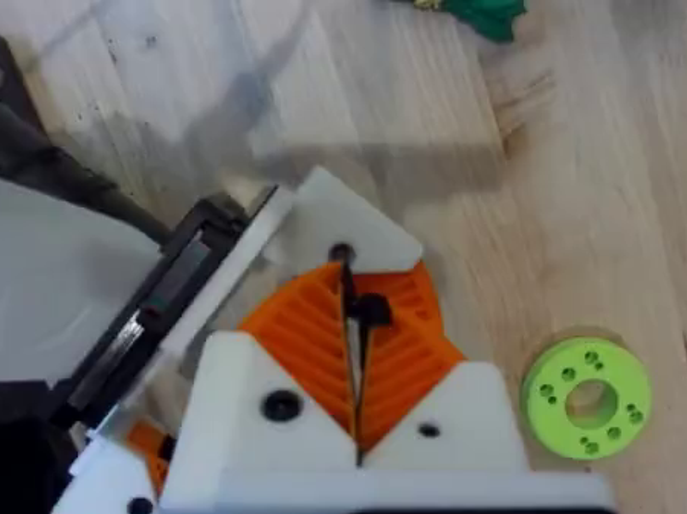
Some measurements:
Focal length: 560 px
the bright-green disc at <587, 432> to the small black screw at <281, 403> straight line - 32.7 cm.
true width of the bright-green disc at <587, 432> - 8.7 cm.
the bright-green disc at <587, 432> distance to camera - 39.5 cm.
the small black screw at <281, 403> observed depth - 13.9 cm.
